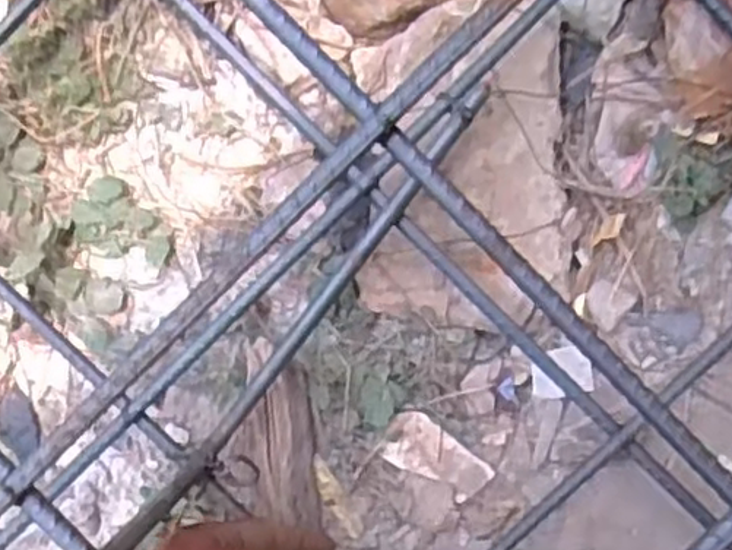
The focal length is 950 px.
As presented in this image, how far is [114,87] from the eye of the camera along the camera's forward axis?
0.565m

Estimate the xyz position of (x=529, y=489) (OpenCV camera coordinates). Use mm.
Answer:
(94, 125, 545)

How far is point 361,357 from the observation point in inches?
21.58

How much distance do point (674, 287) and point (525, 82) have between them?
142 mm

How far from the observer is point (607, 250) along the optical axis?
544 millimetres

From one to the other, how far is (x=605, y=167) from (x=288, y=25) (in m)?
0.270

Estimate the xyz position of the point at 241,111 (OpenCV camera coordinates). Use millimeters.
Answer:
(-74, -93, 568)

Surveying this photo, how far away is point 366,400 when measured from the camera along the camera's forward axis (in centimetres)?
54.9

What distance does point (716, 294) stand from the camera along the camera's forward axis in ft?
1.794

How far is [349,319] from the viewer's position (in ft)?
1.811

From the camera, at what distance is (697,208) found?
20.96 inches

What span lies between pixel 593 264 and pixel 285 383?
186 mm

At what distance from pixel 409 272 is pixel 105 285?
0.581 feet

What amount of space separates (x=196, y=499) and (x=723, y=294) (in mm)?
322

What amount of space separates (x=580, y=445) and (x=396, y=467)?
0.347 ft

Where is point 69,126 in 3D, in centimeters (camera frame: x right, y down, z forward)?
(-17.3, -8.4, 56.1)

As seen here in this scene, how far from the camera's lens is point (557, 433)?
544mm

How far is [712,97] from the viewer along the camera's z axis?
52.1cm
